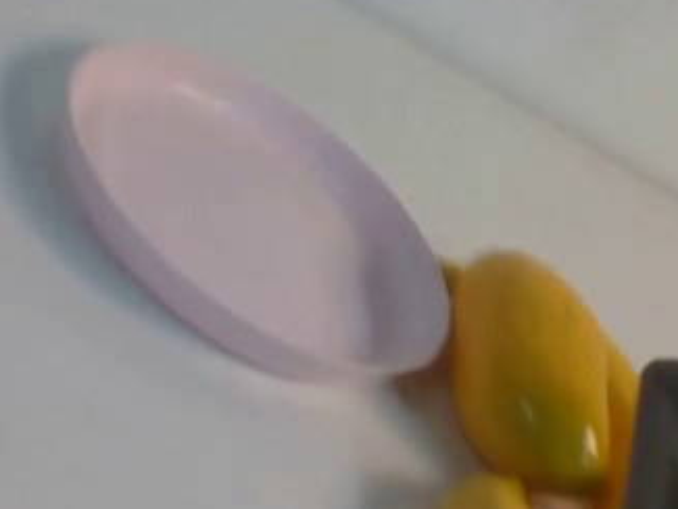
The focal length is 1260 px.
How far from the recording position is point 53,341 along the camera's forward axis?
0.336 metres

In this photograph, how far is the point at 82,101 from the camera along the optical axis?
1.438ft

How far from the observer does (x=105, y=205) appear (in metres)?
0.390

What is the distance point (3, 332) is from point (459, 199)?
30.3cm

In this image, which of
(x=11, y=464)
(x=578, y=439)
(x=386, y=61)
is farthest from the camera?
(x=386, y=61)

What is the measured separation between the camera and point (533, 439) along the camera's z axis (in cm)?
42.7

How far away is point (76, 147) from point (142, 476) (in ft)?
0.425

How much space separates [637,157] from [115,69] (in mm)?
424

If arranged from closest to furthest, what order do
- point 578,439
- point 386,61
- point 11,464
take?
1. point 11,464
2. point 578,439
3. point 386,61

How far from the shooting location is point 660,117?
783 mm

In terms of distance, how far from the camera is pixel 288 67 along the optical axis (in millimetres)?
585

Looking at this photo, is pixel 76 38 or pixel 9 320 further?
pixel 76 38

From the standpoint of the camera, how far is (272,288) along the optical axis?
0.436 meters

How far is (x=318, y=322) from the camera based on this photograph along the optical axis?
1.437 feet

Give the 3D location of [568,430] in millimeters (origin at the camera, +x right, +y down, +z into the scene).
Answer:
(76, 58, 429)

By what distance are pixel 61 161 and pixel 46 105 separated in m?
0.027

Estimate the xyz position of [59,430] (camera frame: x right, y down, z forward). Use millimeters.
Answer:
(-70, 44, 314)

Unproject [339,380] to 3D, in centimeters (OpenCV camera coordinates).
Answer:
(0.0, 4.2, 41.9)

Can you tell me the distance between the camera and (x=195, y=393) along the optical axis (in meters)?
0.359

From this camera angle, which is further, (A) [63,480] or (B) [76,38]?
(B) [76,38]

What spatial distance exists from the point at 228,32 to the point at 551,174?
0.210 metres

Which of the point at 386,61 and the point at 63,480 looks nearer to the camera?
the point at 63,480

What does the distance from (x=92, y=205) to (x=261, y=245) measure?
0.076 meters
